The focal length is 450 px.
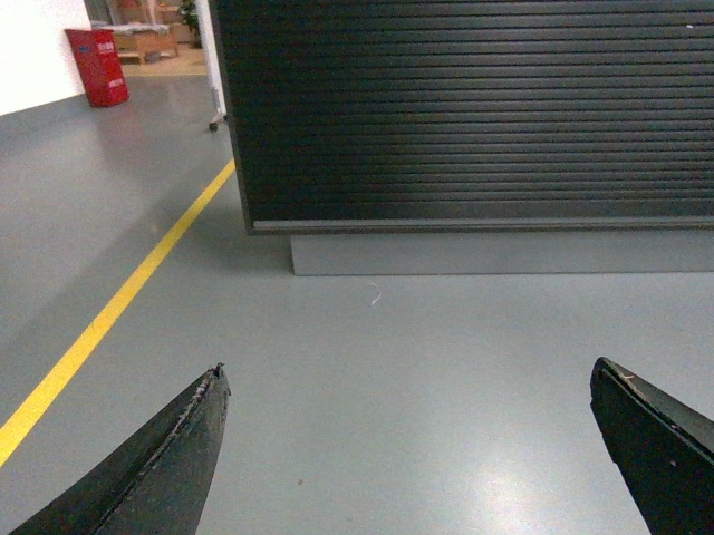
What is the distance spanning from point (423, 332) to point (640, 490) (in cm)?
90.9

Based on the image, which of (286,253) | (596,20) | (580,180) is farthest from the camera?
(286,253)

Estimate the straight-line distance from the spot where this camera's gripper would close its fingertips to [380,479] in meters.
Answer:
0.660

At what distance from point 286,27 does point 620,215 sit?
84.4cm

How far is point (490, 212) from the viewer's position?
1037 millimetres

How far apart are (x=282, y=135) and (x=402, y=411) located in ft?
2.034

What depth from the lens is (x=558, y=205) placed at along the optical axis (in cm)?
102.7

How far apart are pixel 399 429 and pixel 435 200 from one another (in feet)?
1.700

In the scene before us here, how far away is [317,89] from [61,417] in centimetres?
79.0

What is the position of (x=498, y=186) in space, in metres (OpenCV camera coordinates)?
(0.294, -0.201, 1.006)

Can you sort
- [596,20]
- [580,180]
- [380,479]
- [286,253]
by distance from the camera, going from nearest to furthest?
[380,479]
[596,20]
[580,180]
[286,253]

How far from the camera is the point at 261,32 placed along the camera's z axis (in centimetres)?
86.2

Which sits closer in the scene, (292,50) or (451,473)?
(451,473)

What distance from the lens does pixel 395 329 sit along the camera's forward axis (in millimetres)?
995

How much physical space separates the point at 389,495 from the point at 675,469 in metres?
0.665

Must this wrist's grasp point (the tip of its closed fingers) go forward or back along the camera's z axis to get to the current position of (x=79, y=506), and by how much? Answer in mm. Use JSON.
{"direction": "back", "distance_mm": 36}

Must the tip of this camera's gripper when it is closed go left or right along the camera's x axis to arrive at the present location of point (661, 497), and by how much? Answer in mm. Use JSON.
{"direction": "right", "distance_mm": 44}

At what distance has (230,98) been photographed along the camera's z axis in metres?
0.921

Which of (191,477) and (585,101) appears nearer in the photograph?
(191,477)

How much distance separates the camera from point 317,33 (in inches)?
33.89

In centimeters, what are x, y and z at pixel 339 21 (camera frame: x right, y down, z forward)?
(-5.3, -48.7, 84.9)

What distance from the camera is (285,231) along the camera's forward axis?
1.065 meters

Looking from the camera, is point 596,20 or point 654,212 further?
point 654,212

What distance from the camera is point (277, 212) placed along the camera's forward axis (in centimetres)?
104.6

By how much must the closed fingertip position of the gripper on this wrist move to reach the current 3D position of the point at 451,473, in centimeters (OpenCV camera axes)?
(12.3, 29.0, 59.8)

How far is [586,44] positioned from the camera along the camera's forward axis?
2.847ft

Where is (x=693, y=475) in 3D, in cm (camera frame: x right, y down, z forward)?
(5.3, 3.3, 7.2)
